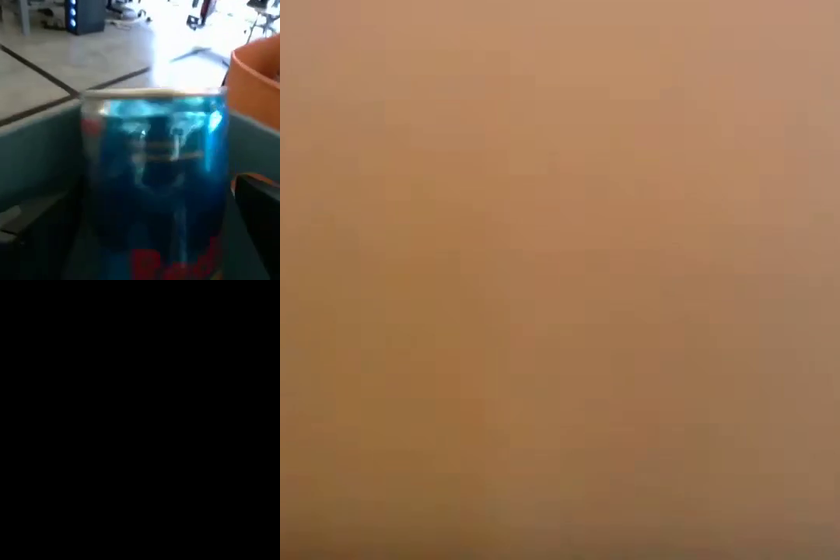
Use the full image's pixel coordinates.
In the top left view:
the upright blue can at column 155, row 175–the spot at pixel column 104, row 39 distance (mm):
3306
further back: the spot at pixel column 249, row 169 or the upright blue can at column 155, row 175:
spot at pixel column 249, row 169
line length the spot at pixel column 155, row 37 to the spot at pixel column 189, row 129 (mm):
3705
Euclidean the spot at pixel column 72, row 90–the spot at pixel column 249, row 169 (mm):
2061
